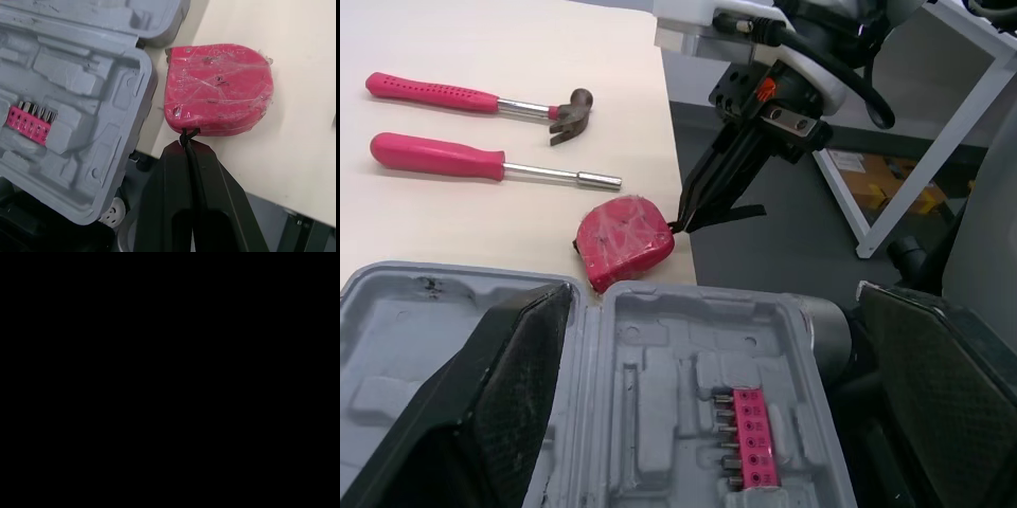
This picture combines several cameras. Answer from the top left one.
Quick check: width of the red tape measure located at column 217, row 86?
0.055 m.
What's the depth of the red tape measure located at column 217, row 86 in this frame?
0.105 m.
